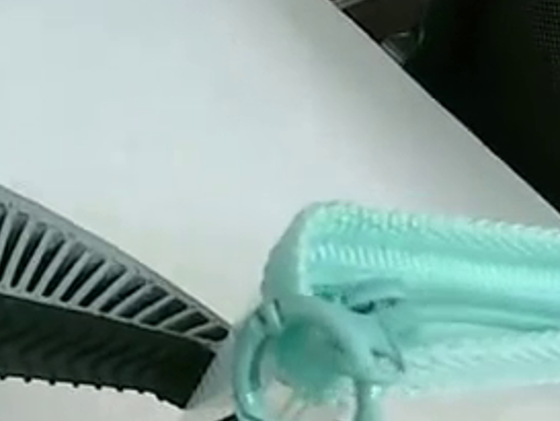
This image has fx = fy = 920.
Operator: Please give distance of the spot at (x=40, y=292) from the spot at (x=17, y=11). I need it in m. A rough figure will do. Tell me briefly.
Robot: Roughly 0.28 m in a straight line.
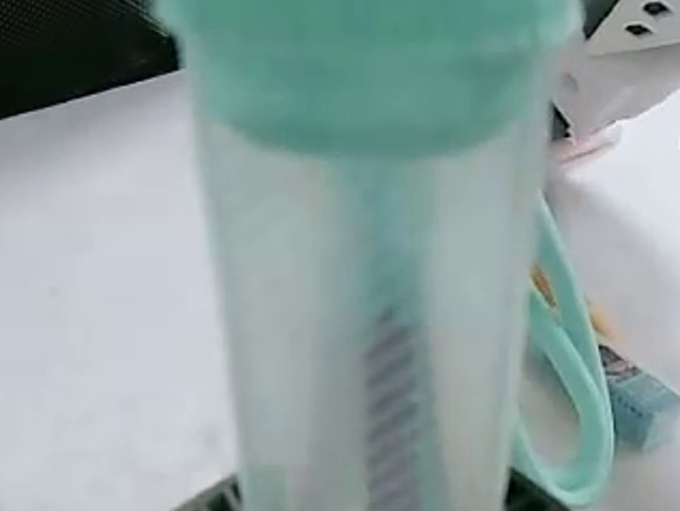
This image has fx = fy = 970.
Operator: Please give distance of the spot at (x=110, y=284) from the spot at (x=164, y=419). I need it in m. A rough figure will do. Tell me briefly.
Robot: Roughly 0.08 m in a straight line.
